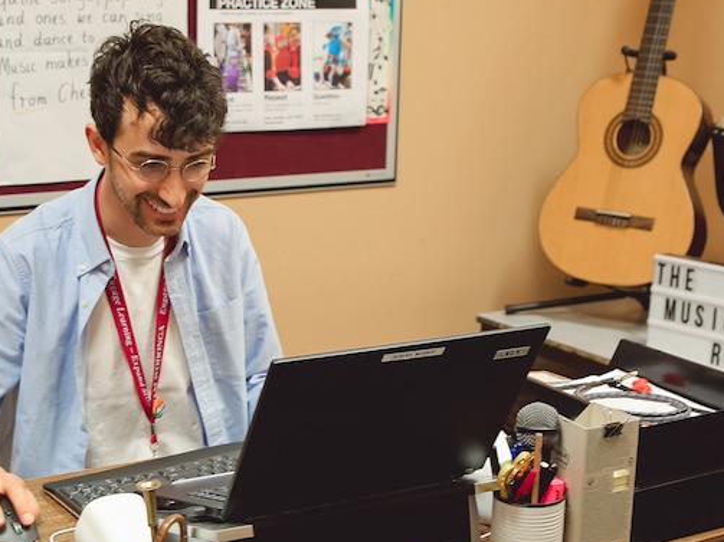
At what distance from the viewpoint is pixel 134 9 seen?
2.84 meters

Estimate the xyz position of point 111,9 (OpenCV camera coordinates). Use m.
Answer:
(-0.59, -0.62, 2.81)

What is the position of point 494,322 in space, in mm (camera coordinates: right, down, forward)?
(368, 144, 3350)

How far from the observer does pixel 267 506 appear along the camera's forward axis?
1422 mm

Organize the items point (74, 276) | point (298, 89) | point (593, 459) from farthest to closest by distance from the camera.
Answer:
point (298, 89)
point (74, 276)
point (593, 459)

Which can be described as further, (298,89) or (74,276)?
(298,89)

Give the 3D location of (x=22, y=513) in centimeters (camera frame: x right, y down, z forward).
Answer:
(-44, 32, 154)

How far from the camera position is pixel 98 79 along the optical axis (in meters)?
1.82

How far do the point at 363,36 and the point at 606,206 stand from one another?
810 millimetres

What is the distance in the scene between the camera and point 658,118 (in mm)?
3252

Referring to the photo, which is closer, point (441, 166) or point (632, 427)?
point (632, 427)

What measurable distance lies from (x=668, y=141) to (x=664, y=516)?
1747mm

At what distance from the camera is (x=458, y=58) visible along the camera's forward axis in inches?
136

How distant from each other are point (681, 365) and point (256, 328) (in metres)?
0.73

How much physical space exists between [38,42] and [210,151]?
1.09 meters

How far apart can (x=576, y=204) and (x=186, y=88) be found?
5.93 ft

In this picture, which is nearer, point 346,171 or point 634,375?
point 634,375

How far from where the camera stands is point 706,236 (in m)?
3.23

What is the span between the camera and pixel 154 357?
78.5 inches

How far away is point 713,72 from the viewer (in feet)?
11.8

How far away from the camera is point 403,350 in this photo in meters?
1.39

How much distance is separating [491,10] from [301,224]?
34.1 inches

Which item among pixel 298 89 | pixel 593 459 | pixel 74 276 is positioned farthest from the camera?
pixel 298 89
